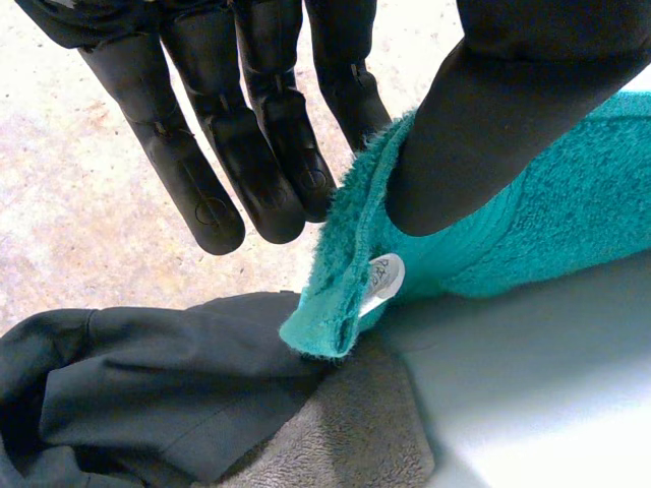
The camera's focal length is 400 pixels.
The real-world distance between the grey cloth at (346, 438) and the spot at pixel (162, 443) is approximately 10.7 centimeters.
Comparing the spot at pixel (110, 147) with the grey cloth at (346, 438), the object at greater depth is the spot at pixel (110, 147).
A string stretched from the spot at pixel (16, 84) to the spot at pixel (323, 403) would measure 59.9 centimeters.
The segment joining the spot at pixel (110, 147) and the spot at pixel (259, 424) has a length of 49.8 centimeters.
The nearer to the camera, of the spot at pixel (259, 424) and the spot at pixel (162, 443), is the spot at pixel (162, 443).
